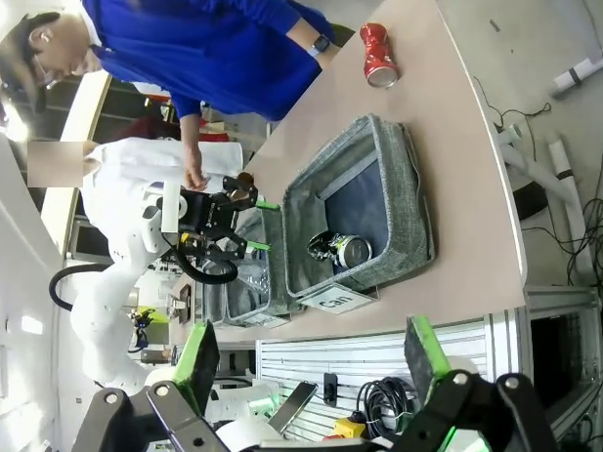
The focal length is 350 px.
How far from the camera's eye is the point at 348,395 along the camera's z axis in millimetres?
758

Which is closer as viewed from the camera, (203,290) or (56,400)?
(203,290)

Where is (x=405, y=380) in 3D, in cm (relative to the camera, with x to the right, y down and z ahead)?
(20.0, 29.6, 61.4)

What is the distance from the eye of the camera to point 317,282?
647 millimetres

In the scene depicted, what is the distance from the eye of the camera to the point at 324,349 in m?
0.87

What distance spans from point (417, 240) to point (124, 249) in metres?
0.47

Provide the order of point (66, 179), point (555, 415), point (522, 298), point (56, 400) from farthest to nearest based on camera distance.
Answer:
point (56, 400) → point (66, 179) → point (555, 415) → point (522, 298)

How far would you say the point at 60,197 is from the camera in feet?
15.94

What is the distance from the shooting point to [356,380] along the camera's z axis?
2.442 feet

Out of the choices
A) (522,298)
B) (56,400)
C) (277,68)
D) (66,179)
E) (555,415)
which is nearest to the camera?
(522,298)

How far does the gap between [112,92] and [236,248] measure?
20.643 ft

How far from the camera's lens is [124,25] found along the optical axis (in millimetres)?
681

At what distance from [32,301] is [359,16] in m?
4.70

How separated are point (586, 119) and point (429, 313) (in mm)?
1003

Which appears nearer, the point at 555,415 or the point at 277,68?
the point at 555,415

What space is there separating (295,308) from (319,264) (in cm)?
11.4

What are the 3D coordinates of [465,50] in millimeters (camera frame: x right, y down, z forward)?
(739, -799, 1340)

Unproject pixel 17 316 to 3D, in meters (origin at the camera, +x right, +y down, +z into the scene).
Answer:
(-3.164, 0.986, 2.916)

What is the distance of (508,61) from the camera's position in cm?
113.8

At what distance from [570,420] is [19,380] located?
4.38 metres

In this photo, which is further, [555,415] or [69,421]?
[69,421]

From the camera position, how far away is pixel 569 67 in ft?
2.94

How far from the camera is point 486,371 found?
1.526ft
